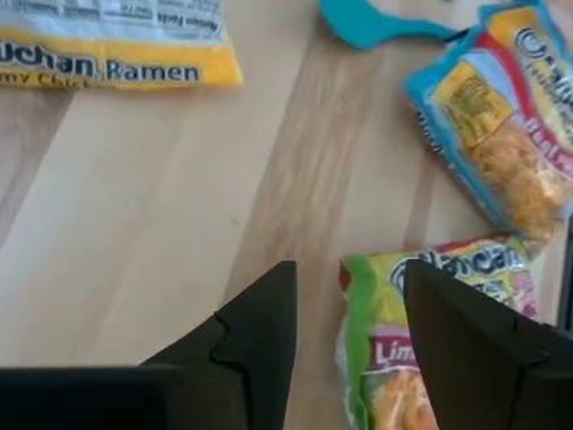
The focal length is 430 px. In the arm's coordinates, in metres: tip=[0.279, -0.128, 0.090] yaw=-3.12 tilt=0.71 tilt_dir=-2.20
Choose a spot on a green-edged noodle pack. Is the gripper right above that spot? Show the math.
Green-edged noodle pack: pixel (384, 349)
Going straight down, the gripper lands at: (238, 285)
Gap right in the image ≈ 0.054 m
Gap up in the image ≈ -0.027 m
Image right, in the arm's axes = (cos(yaw), sin(yaw)) = (cos(-3.12), sin(-3.12)) = (-1.000, -0.022)
Image up, in the arm's axes = (-sin(yaw), cos(yaw)) = (0.022, -1.000)
Move = gap right × image right + gap up × image up = 0.054 × (-1.000, -0.022) + (-0.027) × (0.022, -1.000) = (-0.055, 0.026) m
Target = tip + move = (0.279, -0.128) + (-0.055, 0.026) = (0.224, -0.102) m
Length of the move = √((-0.055)² + 0.026²) = 0.061 m
Lined up (within 0.02 m)? 0.061 ≥ 0.02, so no
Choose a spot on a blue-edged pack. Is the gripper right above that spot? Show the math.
Blue-edged pack: pixel (516, 119)
Going straight down, the gripper lands at: (238, 285)
Gap right in the image ≈ 0.137 m
Gap up in the image ≈ 0.088 m
Image right, in the arm's axes = (cos(yaw), sin(yaw)) = (cos(-3.12), sin(-3.12)) = (-1.000, -0.022)
Image up, in the arm's axes = (-sin(yaw), cos(yaw)) = (0.022, -1.000)
Move = gap right × image right + gap up × image up = 0.137 × (-1.000, -0.022) + 0.088 × (0.022, -1.000) = (-0.135, -0.091) m
Target = tip + move = (0.279, -0.128) + (-0.135, -0.091) = (0.144, -0.219) m
Length of the move = √((-0.135)² + (-0.091)²) = 0.163 m
Lined up (within 0.02 m)? 0.163 ≥ 0.02, so no
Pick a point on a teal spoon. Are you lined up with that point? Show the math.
Teal spoon: pixel (367, 26)
Going straight down, the gripper lands at: (238, 285)
Gap right in the image ≈ 0.068 m
Gap up in the image ≈ 0.146 m
Image right, in the arm's axes = (cos(yaw), sin(yaw)) = (cos(-3.12), sin(-3.12)) = (-1.000, -0.022)
Image up, in the arm's axes = (-sin(yaw), cos(yaw)) = (0.022, -1.000)
Move = gap right × image right + gap up × image up = 0.068 × (-1.000, -0.022) + 0.146 × (0.022, -1.000) = (-0.065, -0.147) m
Target = tip + move = (0.279, -0.128) + (-0.065, -0.147) = (0.214, -0.275) m
Length of the move = √((-0.065)² + (-0.147)²) = 0.161 m
Lined up (within 0.02 m)? 0.161 ≥ 0.02, so no
